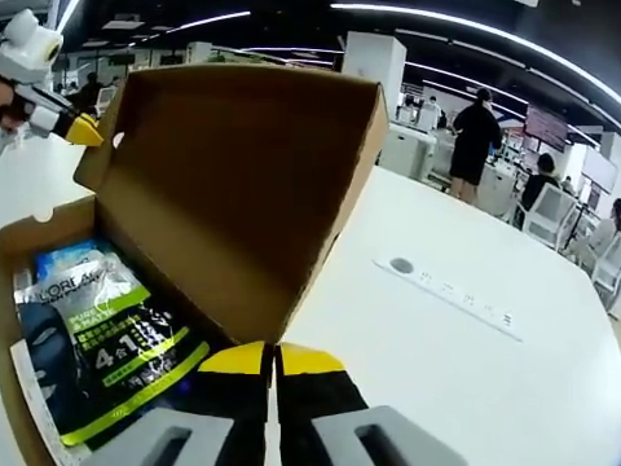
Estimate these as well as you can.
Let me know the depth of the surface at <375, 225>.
The camera is 53.8 centimetres from the surface at <375, 225>.
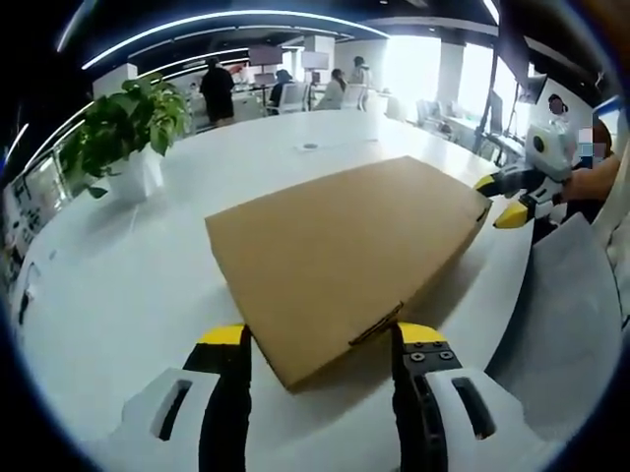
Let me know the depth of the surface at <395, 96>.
The camera is 380.0 centimetres from the surface at <395, 96>.
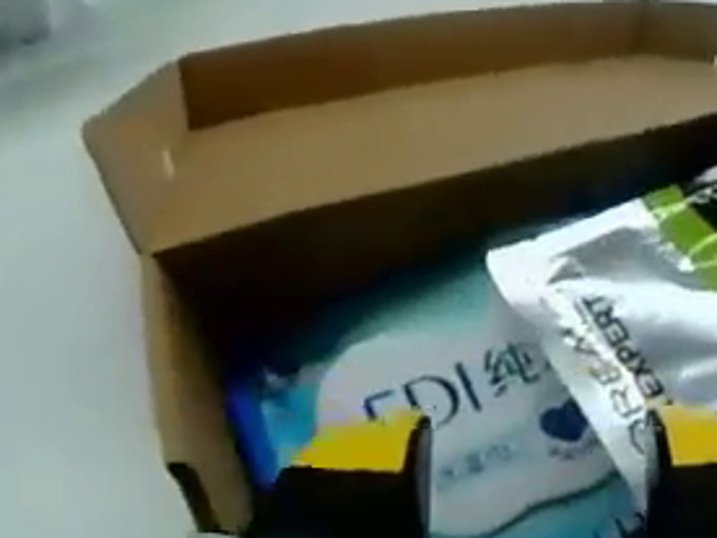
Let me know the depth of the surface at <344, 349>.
The camera is 18.6 centimetres from the surface at <344, 349>.
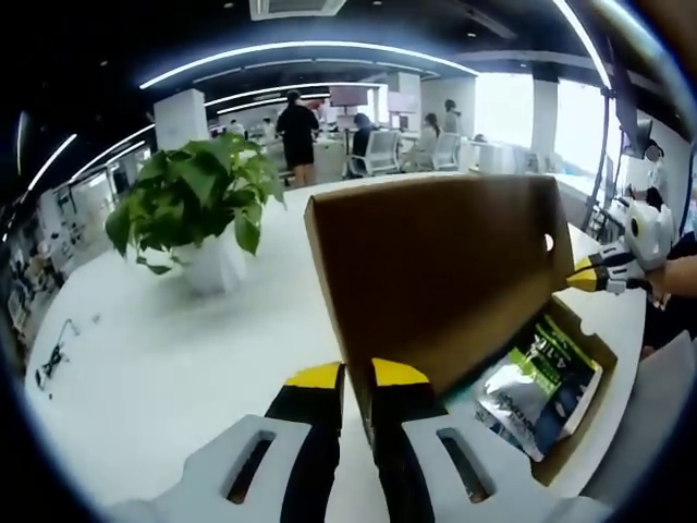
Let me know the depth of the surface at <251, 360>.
The camera is 28.3 centimetres from the surface at <251, 360>.
